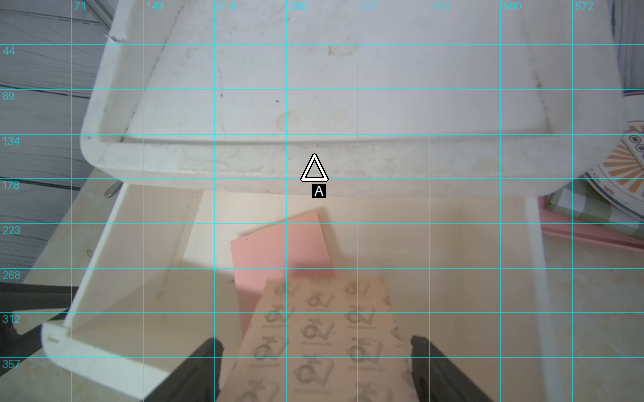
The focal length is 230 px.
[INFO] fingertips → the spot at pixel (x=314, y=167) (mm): 69
